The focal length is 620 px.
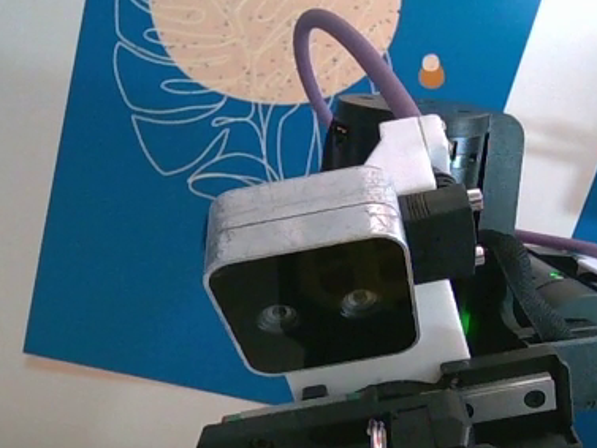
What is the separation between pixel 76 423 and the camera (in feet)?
2.309

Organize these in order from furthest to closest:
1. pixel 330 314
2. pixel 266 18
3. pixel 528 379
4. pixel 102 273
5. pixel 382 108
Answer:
pixel 102 273
pixel 266 18
pixel 382 108
pixel 528 379
pixel 330 314

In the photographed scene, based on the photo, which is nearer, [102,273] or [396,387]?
[396,387]

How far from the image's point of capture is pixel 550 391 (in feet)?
0.525

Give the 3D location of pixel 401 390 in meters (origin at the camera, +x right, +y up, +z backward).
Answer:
(0.029, -0.047, -0.172)

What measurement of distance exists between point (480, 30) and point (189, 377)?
47.8cm

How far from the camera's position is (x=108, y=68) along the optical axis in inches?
24.35

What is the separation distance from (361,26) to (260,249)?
0.533 m

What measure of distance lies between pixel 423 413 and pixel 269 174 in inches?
19.99

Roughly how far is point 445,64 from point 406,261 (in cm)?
54.0

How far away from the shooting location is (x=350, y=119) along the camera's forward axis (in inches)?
8.80

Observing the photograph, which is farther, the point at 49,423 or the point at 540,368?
the point at 49,423

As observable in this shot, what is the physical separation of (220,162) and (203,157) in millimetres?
17

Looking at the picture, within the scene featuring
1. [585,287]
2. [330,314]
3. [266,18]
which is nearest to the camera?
[330,314]

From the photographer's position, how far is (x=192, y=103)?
0.628 meters

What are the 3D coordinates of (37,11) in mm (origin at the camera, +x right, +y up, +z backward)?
(-236, 193, -606)

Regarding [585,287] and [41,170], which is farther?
[41,170]

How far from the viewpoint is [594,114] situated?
637 millimetres

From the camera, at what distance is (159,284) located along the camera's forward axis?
26.33 inches

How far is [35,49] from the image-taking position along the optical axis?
61.3 centimetres

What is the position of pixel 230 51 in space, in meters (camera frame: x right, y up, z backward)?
(-0.064, 0.165, -0.617)

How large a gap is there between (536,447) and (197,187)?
1.712ft

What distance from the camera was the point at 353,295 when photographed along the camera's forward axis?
13.2 cm
